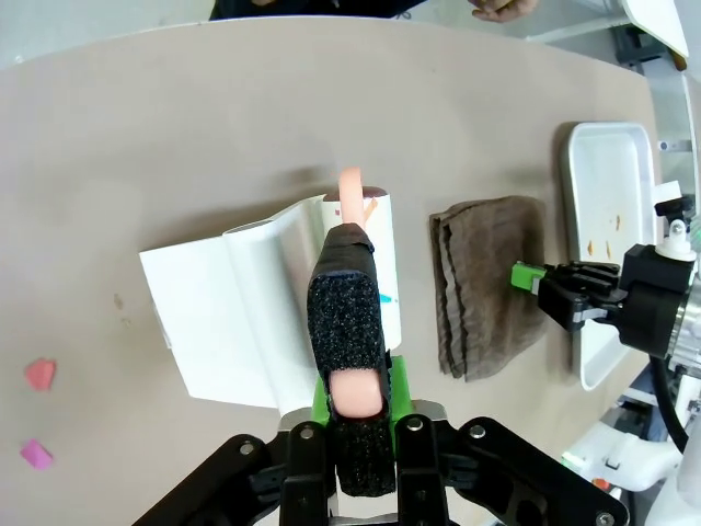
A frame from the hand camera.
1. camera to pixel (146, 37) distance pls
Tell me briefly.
Estimated at 19.7cm.
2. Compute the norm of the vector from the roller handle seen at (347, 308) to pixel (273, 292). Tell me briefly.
approx 8.8cm
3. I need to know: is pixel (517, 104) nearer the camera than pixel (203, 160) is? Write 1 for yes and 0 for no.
0
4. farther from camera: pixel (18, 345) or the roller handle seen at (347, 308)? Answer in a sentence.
Pixel (18, 345) is the more distant one.
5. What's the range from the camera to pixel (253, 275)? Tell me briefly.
Around 17.3cm.
